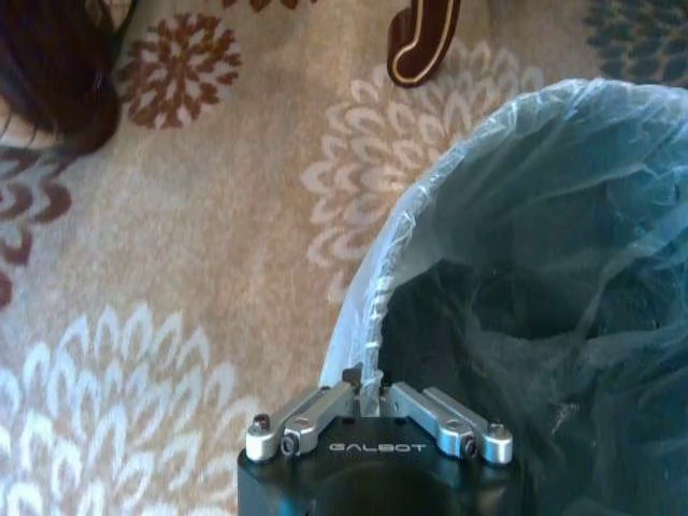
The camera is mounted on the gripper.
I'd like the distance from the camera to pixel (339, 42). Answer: 63.5 cm
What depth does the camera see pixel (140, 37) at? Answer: 66.9 cm
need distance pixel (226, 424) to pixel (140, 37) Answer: 59.0 cm
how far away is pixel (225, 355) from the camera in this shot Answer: 45.0 cm
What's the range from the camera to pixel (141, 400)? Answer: 43.5 cm
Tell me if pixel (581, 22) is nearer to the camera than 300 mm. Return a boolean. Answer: False
